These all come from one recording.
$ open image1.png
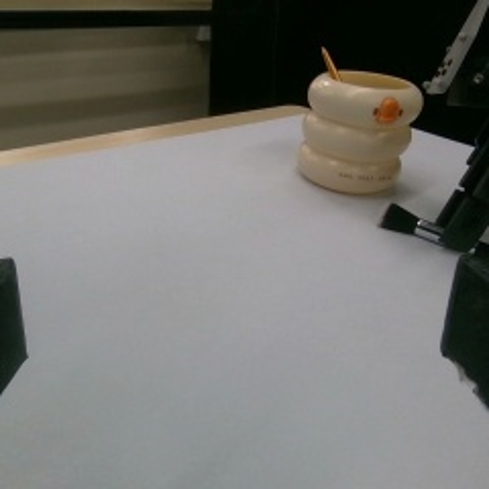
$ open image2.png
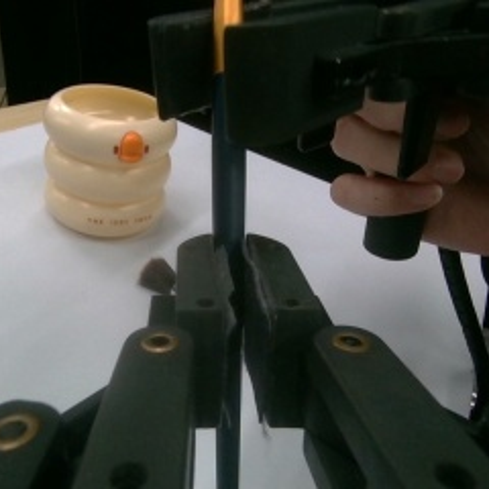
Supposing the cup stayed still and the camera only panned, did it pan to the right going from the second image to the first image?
no
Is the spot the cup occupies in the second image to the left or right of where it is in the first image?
left
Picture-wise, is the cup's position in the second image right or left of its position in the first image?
left
